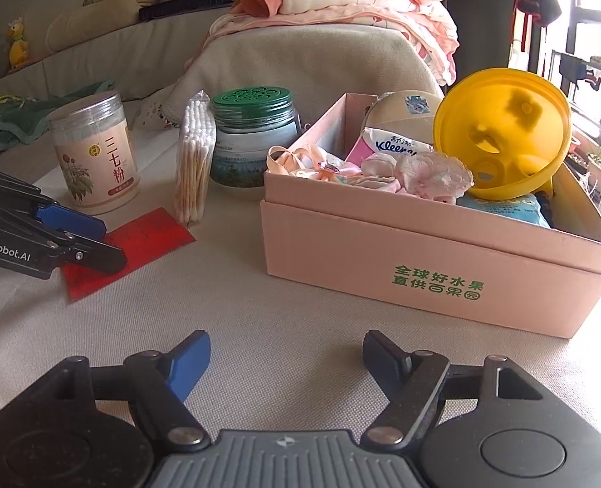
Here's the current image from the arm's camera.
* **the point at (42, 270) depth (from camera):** 147 millimetres
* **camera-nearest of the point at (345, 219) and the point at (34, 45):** The point at (345, 219)
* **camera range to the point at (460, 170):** 164 millimetres
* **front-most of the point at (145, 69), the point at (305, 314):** The point at (305, 314)
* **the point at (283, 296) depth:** 192 millimetres
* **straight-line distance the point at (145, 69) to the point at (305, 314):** 1108 millimetres
